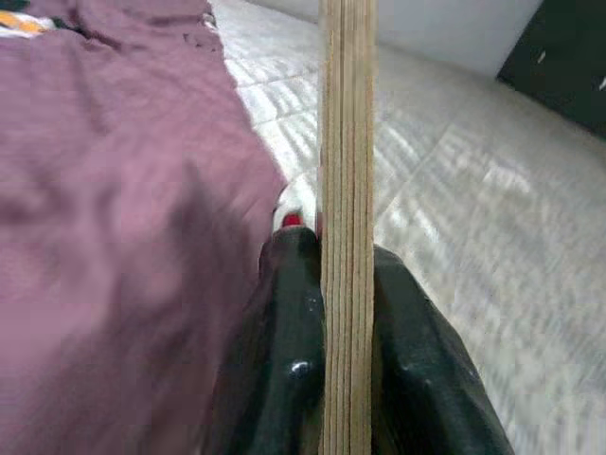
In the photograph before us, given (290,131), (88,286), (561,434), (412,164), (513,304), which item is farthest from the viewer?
(412,164)

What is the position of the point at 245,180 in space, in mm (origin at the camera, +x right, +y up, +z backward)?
(-46, 37, -311)

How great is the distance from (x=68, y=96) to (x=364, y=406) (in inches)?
15.47

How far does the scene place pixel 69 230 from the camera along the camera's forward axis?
141 millimetres

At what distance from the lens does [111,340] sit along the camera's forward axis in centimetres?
11.9

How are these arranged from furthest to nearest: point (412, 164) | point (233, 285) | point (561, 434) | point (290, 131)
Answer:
point (412, 164) → point (290, 131) → point (561, 434) → point (233, 285)

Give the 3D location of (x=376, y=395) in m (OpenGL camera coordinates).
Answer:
(0.012, -0.028, -0.063)

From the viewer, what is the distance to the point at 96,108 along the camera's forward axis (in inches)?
13.57

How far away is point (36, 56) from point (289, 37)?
0.675 metres

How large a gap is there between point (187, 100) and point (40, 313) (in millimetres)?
334

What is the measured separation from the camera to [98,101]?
355mm

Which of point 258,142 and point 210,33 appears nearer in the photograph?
point 258,142

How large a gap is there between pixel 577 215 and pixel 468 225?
0.953 ft

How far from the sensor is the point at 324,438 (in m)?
0.065

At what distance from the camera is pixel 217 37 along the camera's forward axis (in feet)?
2.201

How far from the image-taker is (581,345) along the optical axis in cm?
34.0

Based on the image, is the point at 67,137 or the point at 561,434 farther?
the point at 67,137

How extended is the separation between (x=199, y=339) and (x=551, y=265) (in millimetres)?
439

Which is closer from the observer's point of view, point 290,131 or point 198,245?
point 198,245

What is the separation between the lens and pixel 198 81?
0.454m

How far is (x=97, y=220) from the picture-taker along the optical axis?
0.475ft

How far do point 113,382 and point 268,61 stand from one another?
2.296ft

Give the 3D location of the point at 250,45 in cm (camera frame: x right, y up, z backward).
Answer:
(-10.6, 36.4, -77.1)
